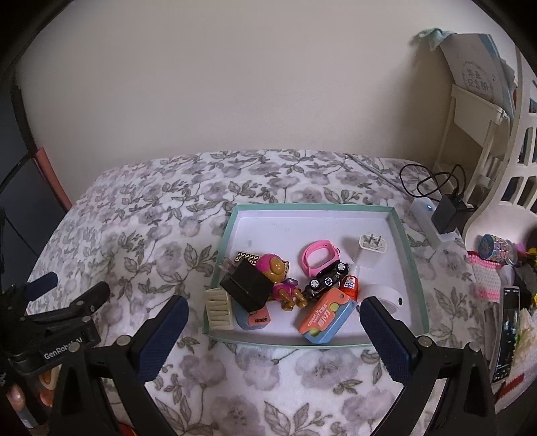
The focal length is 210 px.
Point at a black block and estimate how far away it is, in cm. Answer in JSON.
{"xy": [246, 290], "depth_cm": 21.4}
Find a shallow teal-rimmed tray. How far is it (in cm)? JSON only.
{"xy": [408, 265], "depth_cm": 26.5}
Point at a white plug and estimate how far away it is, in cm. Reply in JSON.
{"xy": [372, 245], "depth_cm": 26.3}
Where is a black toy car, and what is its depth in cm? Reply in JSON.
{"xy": [327, 280], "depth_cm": 24.9}
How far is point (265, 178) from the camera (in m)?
0.457
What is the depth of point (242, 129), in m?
0.549
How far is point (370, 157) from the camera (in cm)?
48.8
